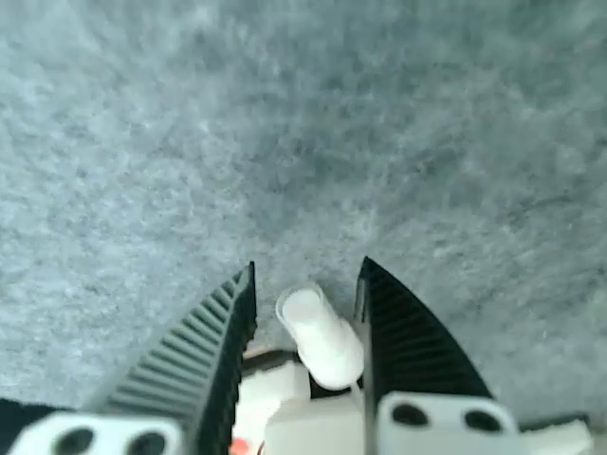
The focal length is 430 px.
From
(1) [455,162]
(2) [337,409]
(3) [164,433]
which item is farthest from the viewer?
(2) [337,409]

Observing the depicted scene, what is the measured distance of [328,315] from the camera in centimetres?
14.8

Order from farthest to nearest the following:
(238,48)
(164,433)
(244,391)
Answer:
1. (244,391)
2. (238,48)
3. (164,433)

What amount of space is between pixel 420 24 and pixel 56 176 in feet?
0.32

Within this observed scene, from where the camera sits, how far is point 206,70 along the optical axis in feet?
0.32

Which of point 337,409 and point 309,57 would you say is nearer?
point 309,57

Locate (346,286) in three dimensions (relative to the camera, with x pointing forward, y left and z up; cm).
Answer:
(14.9, -1.5, -2.0)

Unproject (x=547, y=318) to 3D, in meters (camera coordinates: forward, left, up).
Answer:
(0.167, -0.096, -0.035)

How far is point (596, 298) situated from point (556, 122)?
0.277ft

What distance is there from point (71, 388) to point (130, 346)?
1.81 inches

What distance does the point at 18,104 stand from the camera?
0.329ft

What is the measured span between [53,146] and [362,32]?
80 millimetres

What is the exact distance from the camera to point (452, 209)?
0.415 feet

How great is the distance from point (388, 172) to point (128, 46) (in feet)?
0.23

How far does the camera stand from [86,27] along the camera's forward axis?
0.295 ft

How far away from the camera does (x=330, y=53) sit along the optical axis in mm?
96

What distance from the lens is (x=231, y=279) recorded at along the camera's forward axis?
0.396ft

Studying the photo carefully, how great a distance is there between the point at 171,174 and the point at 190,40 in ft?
0.12

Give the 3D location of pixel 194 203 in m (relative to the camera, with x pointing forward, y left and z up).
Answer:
(0.121, 0.030, 0.007)

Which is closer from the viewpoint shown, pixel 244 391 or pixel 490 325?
pixel 490 325

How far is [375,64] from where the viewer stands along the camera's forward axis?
3.84 inches

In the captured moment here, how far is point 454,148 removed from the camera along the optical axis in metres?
0.11

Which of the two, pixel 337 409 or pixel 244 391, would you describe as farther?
pixel 244 391
